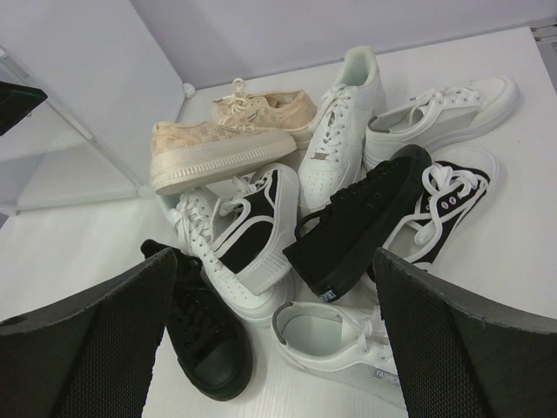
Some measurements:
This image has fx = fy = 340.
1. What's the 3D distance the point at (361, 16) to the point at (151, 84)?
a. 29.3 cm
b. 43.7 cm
b.
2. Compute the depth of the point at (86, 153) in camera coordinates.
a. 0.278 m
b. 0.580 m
b.
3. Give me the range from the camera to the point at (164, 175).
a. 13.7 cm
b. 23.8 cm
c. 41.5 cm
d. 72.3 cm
c.
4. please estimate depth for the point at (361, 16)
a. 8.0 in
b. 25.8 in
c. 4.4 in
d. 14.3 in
b.
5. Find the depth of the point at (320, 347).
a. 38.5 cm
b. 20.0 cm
a.
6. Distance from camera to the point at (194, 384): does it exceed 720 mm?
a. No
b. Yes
a.
